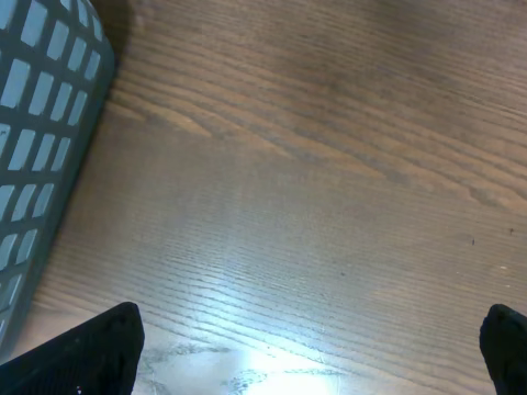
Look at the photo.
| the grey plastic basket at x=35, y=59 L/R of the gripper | left |
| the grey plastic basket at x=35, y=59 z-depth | 20 centimetres |
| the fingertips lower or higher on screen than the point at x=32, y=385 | higher |
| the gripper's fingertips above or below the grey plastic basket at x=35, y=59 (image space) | below |
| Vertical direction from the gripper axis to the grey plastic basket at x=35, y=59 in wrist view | up |
